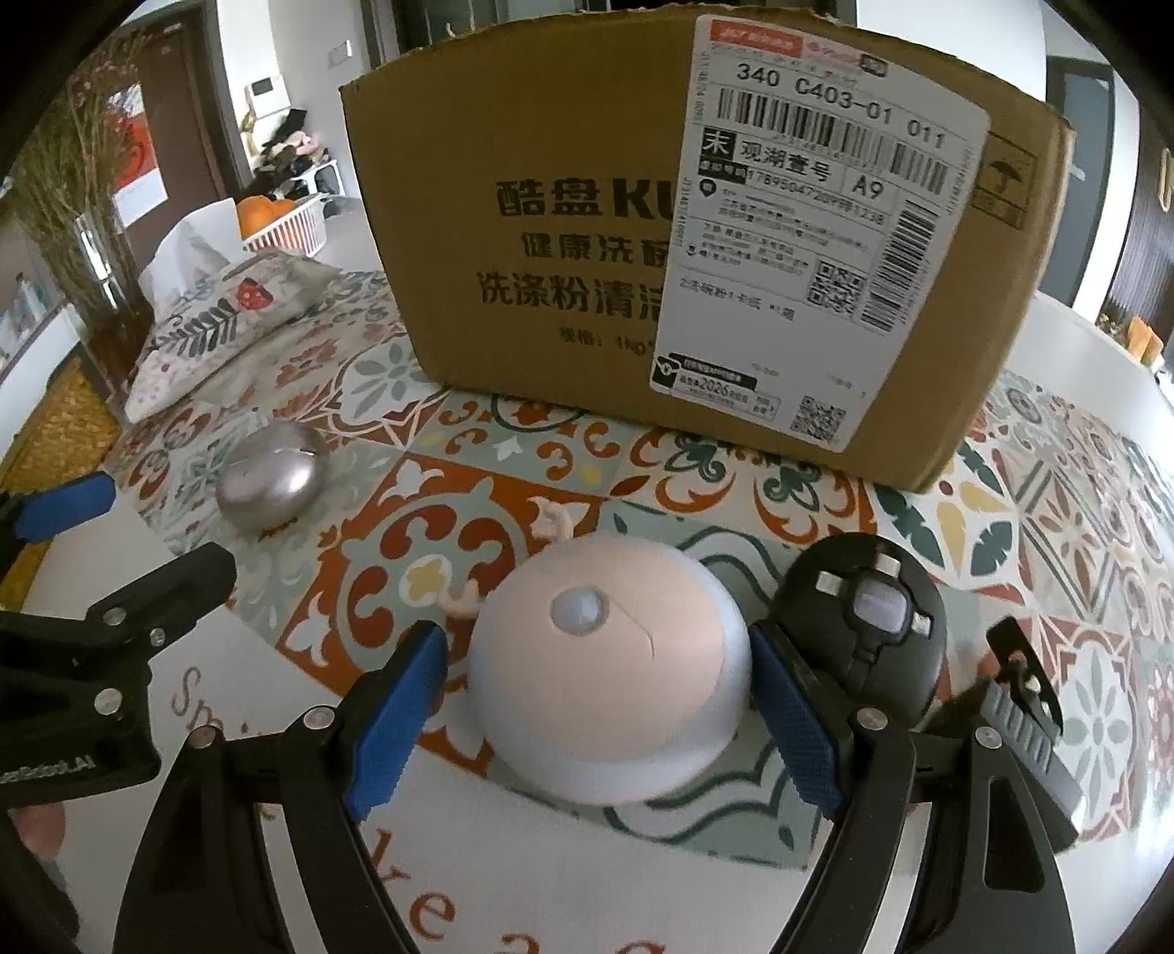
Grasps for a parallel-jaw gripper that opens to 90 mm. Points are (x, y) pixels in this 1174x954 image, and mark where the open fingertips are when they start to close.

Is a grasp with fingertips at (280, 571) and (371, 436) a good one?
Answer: No

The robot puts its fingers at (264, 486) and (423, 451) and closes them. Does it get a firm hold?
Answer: No

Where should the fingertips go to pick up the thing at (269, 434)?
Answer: [[244, 557], [321, 428]]

